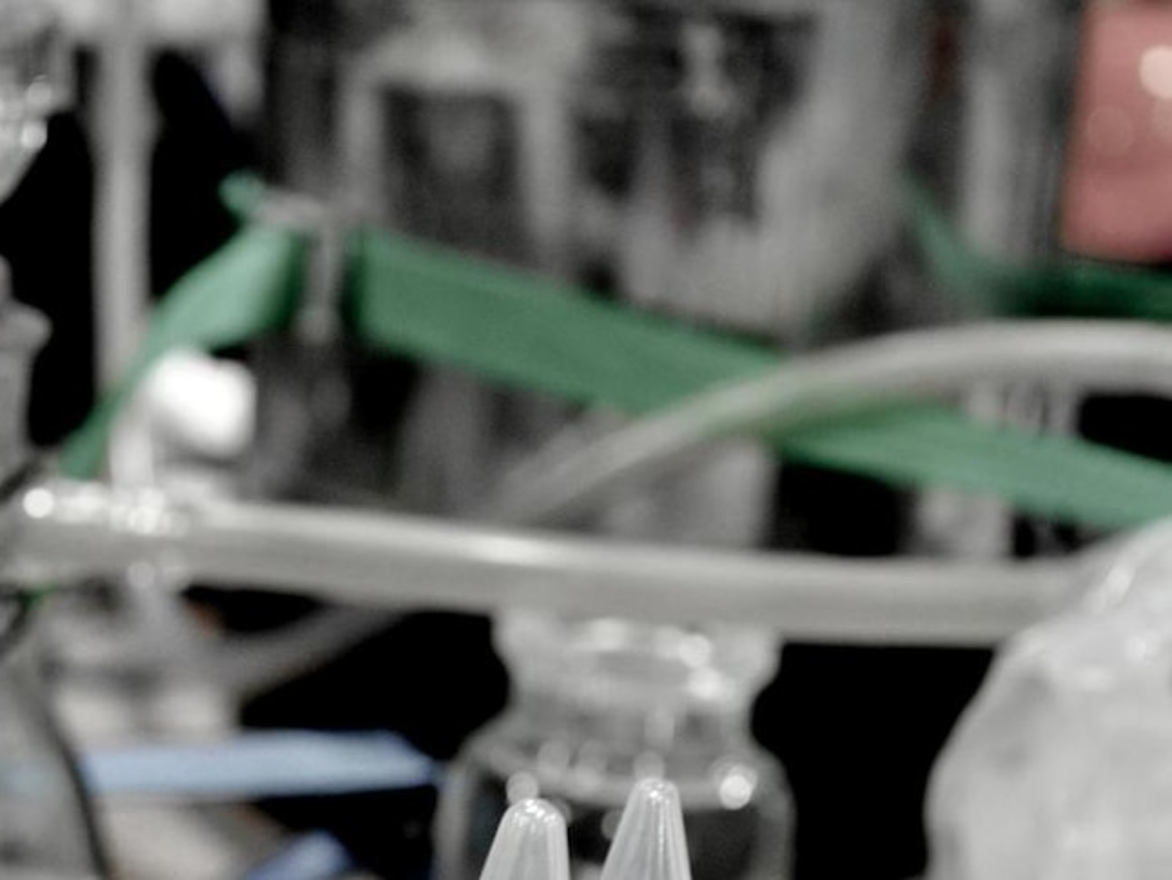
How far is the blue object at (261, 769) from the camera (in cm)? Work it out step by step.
Endpoints: (83, 774), (427, 756)
Physical size ≈ 6.0 cm
Size in the image = √((427 - 83)² + (774 - 756)²) = 344 px
Focal length ≈ 4860 px
Depth = focal length × physical size / size in the image = 4860 × 6.0 / 344 = 84.8 cm
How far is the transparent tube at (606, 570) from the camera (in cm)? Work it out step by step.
Endpoints: (10, 530), (1064, 603)
Physical size ≈ 16.3 cm
Size in the image = √((1064 - 10)² + (603 - 530)²) = 1057 px
Depth = focal length × physical size / size in the image = 4860 × 16.3 / 1057 = 74.9 cm
